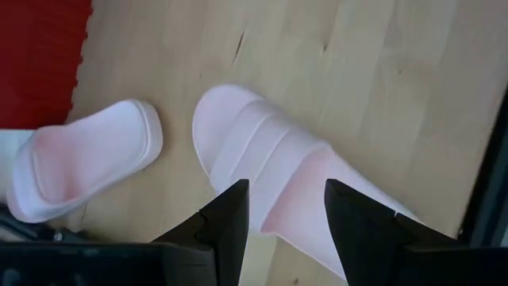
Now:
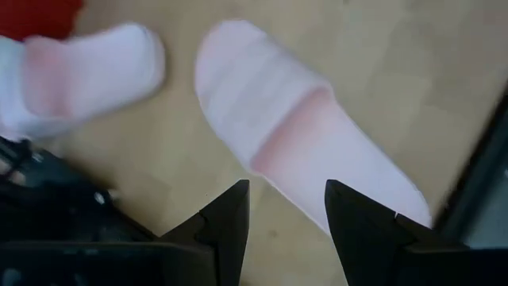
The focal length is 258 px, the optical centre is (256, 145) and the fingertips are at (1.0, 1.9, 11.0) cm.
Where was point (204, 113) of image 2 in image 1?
[208, 176]
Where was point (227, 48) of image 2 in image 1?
[222, 114]
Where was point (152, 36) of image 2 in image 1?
[147, 109]
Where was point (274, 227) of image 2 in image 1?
[294, 276]
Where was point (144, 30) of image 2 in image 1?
[137, 104]
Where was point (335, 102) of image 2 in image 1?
[336, 156]
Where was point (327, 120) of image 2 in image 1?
[331, 172]
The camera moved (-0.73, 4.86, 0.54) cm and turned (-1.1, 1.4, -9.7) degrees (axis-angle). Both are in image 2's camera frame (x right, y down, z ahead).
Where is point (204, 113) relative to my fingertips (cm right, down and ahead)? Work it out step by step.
In image 1: (208, 176)
Lens distortion: small
Without the rotation = (208, 176) rotated by (1.1, -1.4, 9.7) degrees = (197, 162)
Parallax in y = 162 - 113 = 49 px
Pixels from centre = 162 - 145 = 17 px
Depth = (focal length * move down - pixels from centre * move ahead) / parallax = (258 * 4.86 - 17 * 0.54) / 49 = (1253.88 - 9.18) / 49 = 1244.7 / 49 = 25.4 cm
Right of the camera = (x - centre x) * depth / focal length = (204 - 256) * 25.4 / 258 = -5.1 cm
Down from the camera = (y - centre y) * depth / focal length = (113 - 145) * 25.4 / 258 = -3.2 cm
Offset = (right, down, depth) - fingertips = (-5.1, -3.2, 25.4) - (1.0, 1.9, 11.0) = (-6.1, -5.1, 14.4) cm
Between the fingers? no
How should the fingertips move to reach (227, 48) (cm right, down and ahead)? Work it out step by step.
In image 1: (222, 114)
Lens distortion: small
Without the rotation = (222, 114) rotated by (1.1, -1.4, 9.7) degrees = (222, 103)
Parallax in y = 103 - 48 = 55 px
Pixels from centre = 103 - 145 = -42 px
Depth = (focal length * move down - pixels from centre * move ahead) / parallax = (258 * 4.86 - (-42) * 0.54) / 55 = (1253.88 - (-22.68)) / 55 = 1276.56 / 55 = 23.2 cm
Right of the camera = (x - centre x) * depth / focal length = (227 - 256) * 23.2 / 258 = -2.6 cm
Down from the camera = (y - centre y) * depth / focal length = (48 - 145) * 23.2 / 258 = -8.7 cm
Offset = (right, down, depth) - fingertips = (-2.6, -8.7, 23.2) - (1.0, 1.9, 11.0) = (-3.6, -10.6, 12.2) cm
Between the fingers? no
